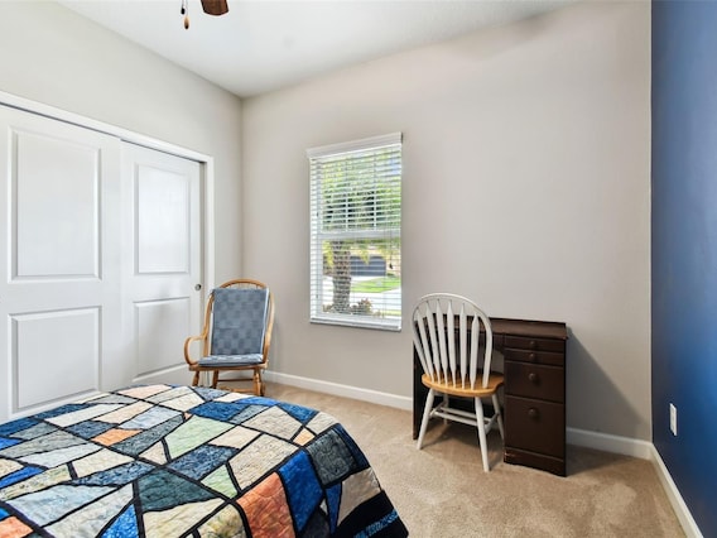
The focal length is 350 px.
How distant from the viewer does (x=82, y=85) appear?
2391mm

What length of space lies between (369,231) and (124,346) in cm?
207

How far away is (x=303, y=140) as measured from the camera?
322cm

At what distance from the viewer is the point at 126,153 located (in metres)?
2.69

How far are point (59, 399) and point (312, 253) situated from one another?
79.7 inches

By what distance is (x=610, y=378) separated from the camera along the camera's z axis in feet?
7.05

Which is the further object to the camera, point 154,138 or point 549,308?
point 154,138

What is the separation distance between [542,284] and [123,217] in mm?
3033

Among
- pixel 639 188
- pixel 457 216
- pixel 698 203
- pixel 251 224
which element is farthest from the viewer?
pixel 251 224

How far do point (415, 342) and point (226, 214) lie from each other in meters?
2.30

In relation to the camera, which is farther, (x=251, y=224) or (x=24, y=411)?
(x=251, y=224)

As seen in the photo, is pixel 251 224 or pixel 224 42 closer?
pixel 224 42

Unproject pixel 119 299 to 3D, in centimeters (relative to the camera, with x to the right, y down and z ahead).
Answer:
(-177, 23, 264)

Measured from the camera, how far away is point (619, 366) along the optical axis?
6.96 ft

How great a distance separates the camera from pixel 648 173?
2.04 metres

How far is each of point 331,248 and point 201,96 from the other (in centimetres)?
180

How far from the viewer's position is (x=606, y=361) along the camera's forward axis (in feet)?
7.07

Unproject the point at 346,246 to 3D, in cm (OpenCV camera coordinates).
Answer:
(-10, -19, 305)

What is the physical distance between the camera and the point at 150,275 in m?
2.88

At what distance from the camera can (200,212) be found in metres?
3.29

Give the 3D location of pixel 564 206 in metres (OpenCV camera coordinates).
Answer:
(1.32, -0.40, 2.24)

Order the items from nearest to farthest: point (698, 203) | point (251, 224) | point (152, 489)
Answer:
point (152, 489), point (698, 203), point (251, 224)

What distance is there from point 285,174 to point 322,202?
1.63ft
